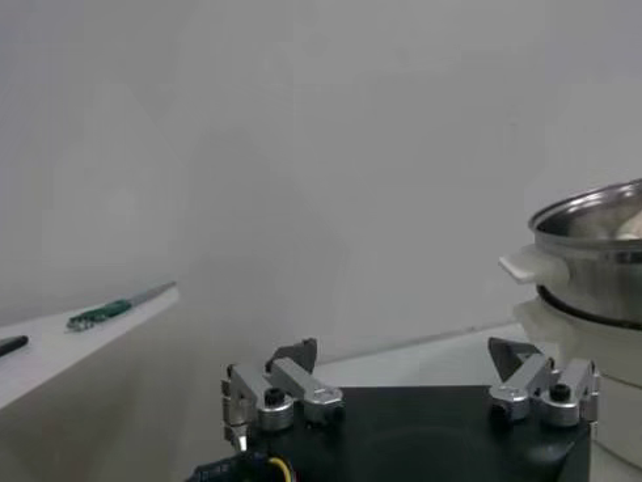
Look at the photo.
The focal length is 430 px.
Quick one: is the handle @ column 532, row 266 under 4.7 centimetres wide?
nope
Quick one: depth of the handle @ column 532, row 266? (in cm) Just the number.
39.2
